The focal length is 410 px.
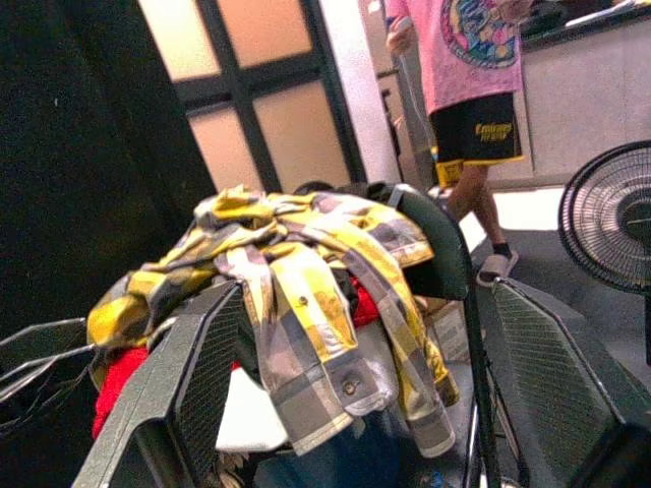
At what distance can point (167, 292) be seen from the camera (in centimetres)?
49.0

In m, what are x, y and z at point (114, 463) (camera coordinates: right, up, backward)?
(-0.032, -0.033, -0.061)

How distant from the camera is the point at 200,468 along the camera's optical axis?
0.080m

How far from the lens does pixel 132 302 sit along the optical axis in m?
0.489

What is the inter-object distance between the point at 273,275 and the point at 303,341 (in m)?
0.089

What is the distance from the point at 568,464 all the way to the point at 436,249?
1.858 feet

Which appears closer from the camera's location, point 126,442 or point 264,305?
point 126,442

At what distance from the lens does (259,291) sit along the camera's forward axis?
43.1cm

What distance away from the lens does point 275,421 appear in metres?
0.383

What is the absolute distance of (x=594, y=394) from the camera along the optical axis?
0.074 m

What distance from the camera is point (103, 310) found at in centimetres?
48.6

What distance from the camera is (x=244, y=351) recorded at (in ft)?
1.338

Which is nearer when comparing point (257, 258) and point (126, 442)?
point (126, 442)

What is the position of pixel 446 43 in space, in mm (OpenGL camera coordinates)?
(393, 643, -1347)

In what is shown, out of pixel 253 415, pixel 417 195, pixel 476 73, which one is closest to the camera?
pixel 253 415

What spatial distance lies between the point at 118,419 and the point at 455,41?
58.84 inches

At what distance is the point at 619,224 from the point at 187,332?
1.094 meters

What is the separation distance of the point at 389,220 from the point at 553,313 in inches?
20.60

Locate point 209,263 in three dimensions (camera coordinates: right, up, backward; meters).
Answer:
(-0.148, -0.031, -0.519)

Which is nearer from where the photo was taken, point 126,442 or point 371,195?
point 126,442

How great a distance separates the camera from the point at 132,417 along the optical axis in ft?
0.222

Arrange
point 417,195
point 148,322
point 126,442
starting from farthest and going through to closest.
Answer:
point 417,195 > point 148,322 > point 126,442

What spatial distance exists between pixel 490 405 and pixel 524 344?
654 mm
